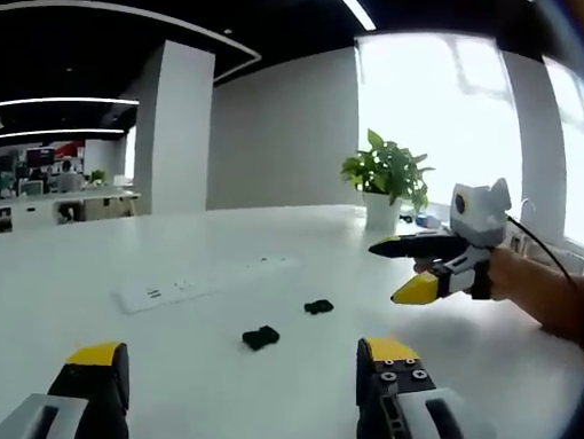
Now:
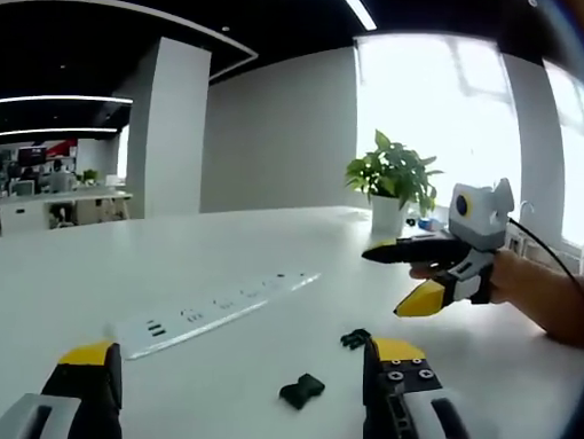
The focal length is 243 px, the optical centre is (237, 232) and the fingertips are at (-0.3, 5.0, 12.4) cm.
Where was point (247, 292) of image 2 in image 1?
[250, 285]
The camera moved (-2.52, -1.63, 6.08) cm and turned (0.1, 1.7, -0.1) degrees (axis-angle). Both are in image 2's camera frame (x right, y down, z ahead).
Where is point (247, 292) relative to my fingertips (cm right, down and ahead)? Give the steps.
Match in image 1: (250, 285)
Lens distortion: small
Corrected for the turn = (250, 285) rotated by (-0.1, -1.7, 0.1) degrees = (243, 285)
Shift in y = 285 − 292 = -7 px, too small to triangulate
Depth by eye ≈ 29.6 cm
Right of the camera = (x − centre x) × depth ÷ focal length = (247 − 237) × 29.6 ÷ 243 = 1.2 cm
Down from the camera = (y − centre y) × depth ÷ focal length = (292 − 232) × 29.6 ÷ 243 = 7.3 cm
From the fingertips = (right, down, depth) − fingertips = (1.2, 7.3, 29.6) − (-0.3, 5.0, 12.4) = (1.5, 2.3, 17.2) cm
Would closing now pinch that exact spot? no
